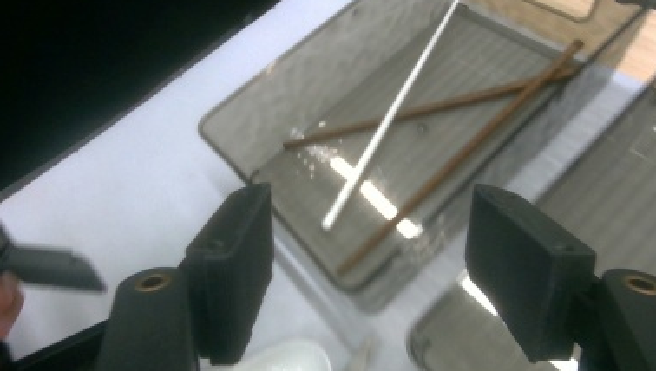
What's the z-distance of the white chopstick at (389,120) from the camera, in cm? Approx. 29.5 centimetres.
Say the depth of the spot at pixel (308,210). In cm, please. Approx. 28.5 centimetres.
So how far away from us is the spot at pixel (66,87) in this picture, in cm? Approx. 102.4 centimetres.
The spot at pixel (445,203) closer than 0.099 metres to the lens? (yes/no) No.
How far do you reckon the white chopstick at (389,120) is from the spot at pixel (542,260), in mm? Approx. 235 millimetres.
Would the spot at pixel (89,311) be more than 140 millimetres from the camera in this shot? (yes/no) Yes.
